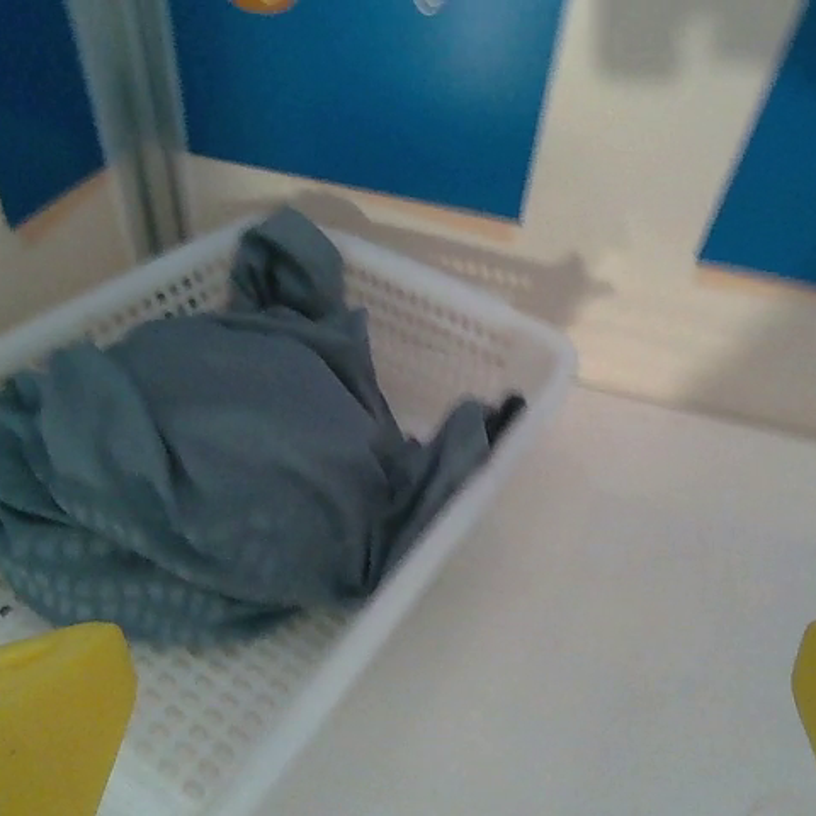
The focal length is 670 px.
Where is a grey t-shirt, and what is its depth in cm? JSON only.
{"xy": [215, 458], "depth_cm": 31.8}
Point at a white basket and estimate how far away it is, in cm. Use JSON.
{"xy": [492, 434], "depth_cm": 34.9}
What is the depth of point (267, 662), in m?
0.34
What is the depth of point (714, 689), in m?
0.37
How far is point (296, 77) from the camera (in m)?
0.43
